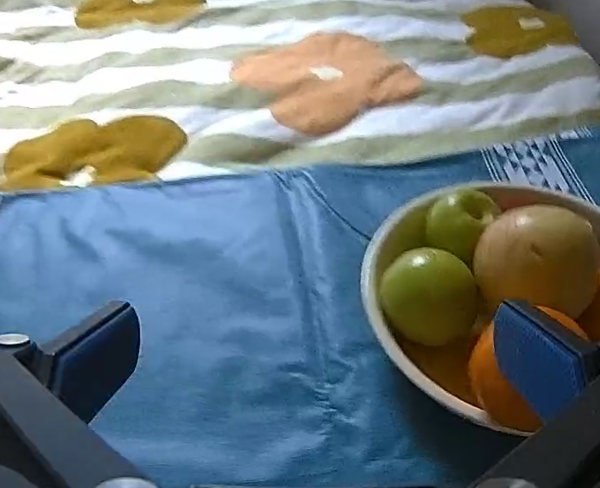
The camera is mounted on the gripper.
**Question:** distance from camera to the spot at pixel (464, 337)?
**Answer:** 35 cm

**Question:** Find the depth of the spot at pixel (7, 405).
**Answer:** 8 cm

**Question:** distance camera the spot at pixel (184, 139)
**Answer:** 86 cm

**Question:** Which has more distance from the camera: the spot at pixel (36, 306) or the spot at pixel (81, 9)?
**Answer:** The spot at pixel (81, 9)

